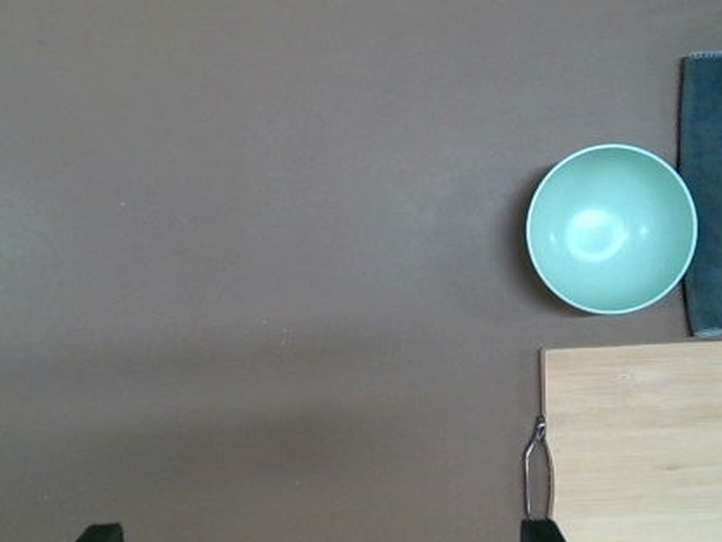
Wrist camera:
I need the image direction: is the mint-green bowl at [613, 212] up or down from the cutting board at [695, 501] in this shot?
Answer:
up
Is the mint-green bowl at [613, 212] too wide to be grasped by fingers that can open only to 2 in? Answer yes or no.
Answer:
yes
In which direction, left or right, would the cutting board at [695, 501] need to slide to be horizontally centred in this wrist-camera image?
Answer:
left
